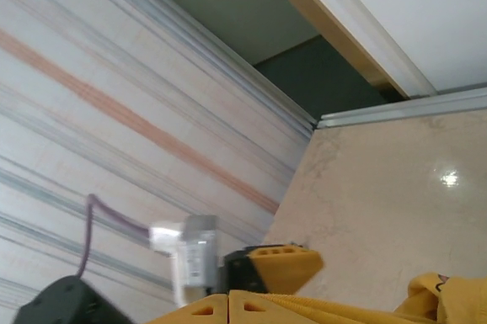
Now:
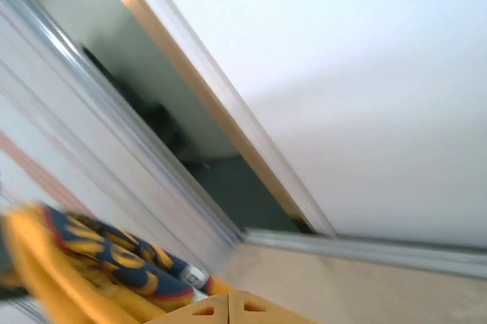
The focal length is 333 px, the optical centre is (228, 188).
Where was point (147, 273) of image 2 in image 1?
moved
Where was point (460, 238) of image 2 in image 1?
out of view
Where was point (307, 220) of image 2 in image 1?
[397, 85]
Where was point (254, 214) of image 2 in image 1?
[314, 110]
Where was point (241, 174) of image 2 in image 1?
[291, 72]
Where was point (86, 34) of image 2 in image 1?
out of view
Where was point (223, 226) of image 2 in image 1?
[293, 116]
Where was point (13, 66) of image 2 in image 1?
out of view
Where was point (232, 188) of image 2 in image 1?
[284, 89]
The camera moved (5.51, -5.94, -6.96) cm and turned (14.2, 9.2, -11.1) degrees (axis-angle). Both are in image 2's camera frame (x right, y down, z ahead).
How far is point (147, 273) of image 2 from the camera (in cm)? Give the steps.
Same point in image 1: it moved, so can't triangulate
Estimated depth ≈ 22.2 cm
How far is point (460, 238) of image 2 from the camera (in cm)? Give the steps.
Same point in image 1: out of view, so can't triangulate
Estimated depth ≈ 59.1 cm
